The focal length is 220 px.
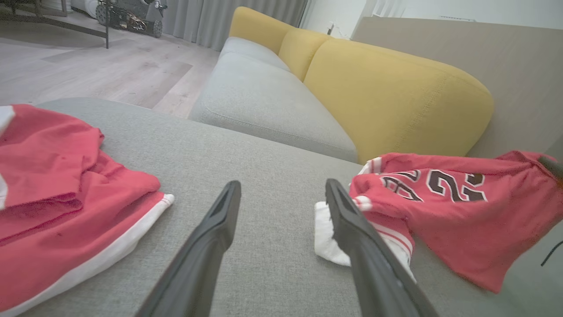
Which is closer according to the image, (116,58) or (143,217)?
(143,217)

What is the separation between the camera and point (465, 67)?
814 mm

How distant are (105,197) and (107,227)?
26 mm

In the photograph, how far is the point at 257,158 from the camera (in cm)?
36.9

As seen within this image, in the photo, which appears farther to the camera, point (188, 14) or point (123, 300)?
point (188, 14)

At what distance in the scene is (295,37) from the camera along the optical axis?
2002 millimetres

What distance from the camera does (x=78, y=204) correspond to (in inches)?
6.93

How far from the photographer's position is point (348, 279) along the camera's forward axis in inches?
9.05

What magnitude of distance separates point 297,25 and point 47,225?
382.9cm

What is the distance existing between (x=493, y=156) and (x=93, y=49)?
2.437 meters

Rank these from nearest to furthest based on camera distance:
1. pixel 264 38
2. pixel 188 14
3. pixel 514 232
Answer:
pixel 514 232 < pixel 264 38 < pixel 188 14

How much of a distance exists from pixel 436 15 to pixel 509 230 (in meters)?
1.594

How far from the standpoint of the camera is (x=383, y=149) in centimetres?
71.2

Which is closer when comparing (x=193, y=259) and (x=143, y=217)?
(x=193, y=259)

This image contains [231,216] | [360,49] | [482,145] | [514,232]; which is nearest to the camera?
[231,216]

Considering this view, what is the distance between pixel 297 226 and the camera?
0.866 feet

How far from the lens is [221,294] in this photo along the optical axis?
178 millimetres

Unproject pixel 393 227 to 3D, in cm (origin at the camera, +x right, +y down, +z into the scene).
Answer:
(12.9, 6.8, 24.5)

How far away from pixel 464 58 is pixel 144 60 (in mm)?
2123

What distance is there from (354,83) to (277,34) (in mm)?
1974

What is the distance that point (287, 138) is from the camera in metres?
0.639

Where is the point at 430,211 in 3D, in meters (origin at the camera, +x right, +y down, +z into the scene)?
(0.166, 0.049, 0.237)

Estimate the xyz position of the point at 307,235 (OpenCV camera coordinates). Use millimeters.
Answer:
(31, 81, 259)
